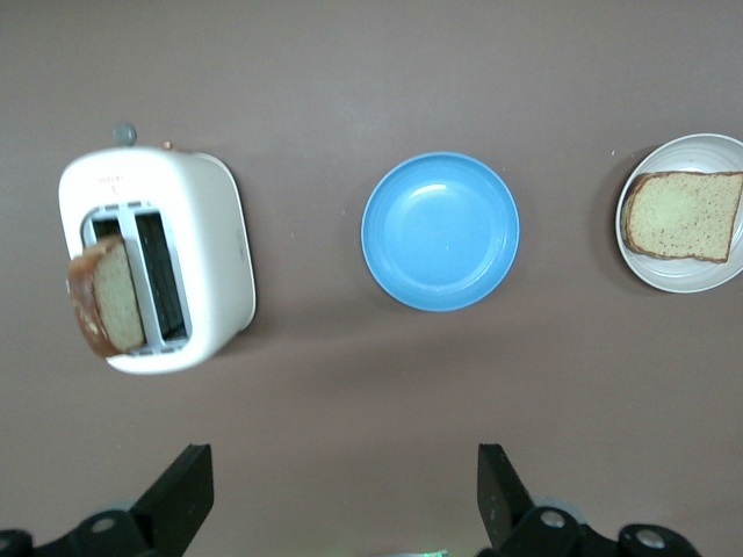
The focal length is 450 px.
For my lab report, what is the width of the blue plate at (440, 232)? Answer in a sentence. Side to side, the width of the blue plate at (440, 232) is about 0.199 m.
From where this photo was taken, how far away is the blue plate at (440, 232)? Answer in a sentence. The blue plate at (440, 232) sits 0.582 m from the camera.
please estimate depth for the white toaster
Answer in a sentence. Relative to the camera, the white toaster sits at a depth of 0.468 m.
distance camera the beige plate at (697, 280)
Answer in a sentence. The z-distance from the camera to the beige plate at (697, 280) is 0.586 m.
